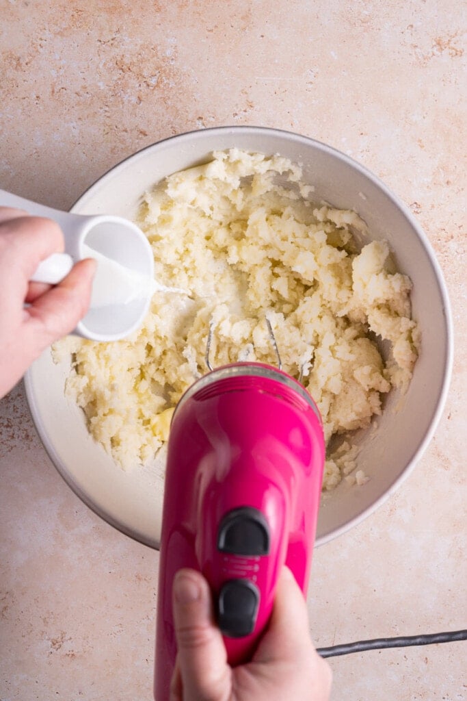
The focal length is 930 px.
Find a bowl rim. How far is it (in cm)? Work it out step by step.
Pixel: (437, 275)
Edge pixels: (111, 524), (391, 192)
Apparent size = √((391 − 111)² + (524 − 192)²) = 434 px
Real size ≈ 25.5 cm
Depth = focal length × real size / apparent size = 930 × 25.5 / 434 = 54.6 cm
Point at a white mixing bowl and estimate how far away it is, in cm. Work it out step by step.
Pixel: (379, 445)
Edge pixels: (67, 480), (417, 225)
Apparent size = √((417 − 67)² + (480 − 225)²) = 433 px
Real size ≈ 26.4 cm
Depth = focal length × real size / apparent size = 930 × 26.4 / 433 = 56.7 cm
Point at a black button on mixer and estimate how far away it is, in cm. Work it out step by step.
Pixel: (238, 608)
Edge pixels: (234, 637), (241, 579)
Apparent size = √((241 − 234)² + (637 − 579)²) = 58 px
Real size ≈ 2.7 cm
Depth = focal length × real size / apparent size = 930 × 2.7 / 58 = 43.3 cm
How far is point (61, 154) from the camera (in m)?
0.628
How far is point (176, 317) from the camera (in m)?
0.629
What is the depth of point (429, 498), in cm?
64.7
